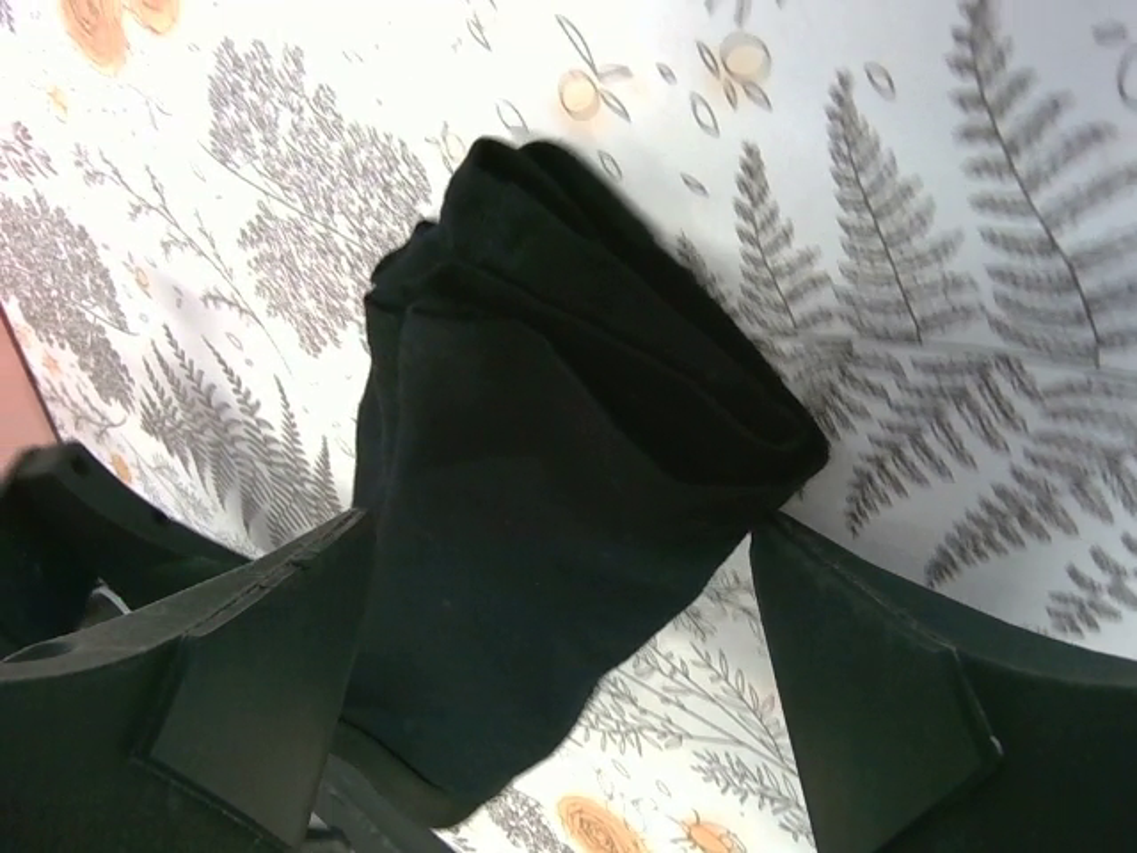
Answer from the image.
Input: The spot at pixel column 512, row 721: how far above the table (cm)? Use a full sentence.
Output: Measured up from the table, the spot at pixel column 512, row 721 is at 1.6 cm.
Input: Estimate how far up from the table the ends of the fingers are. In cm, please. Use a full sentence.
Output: The tool tip's height over the table is 2.7 cm.
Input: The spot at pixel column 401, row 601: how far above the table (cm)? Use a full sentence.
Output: The spot at pixel column 401, row 601 is 2.1 cm above the table.
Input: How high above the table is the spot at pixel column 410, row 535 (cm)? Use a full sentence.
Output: Measured up from the table, the spot at pixel column 410, row 535 is at 1.7 cm.
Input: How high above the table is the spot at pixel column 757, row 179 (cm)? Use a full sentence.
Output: Measured up from the table, the spot at pixel column 757, row 179 is at 0.0 cm.
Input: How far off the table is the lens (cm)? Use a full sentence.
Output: The lens's height over the table is 12.4 cm.
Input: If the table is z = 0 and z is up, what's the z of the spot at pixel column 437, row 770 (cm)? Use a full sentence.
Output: Measured up from the table, the spot at pixel column 437, row 770 is at 2.5 cm.
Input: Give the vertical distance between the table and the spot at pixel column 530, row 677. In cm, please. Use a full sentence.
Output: Measured up from the table, the spot at pixel column 530, row 677 is at 1.5 cm.
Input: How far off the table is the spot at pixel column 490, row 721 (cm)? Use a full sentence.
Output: Relative to the table, the height of the spot at pixel column 490, row 721 is 1.8 cm.
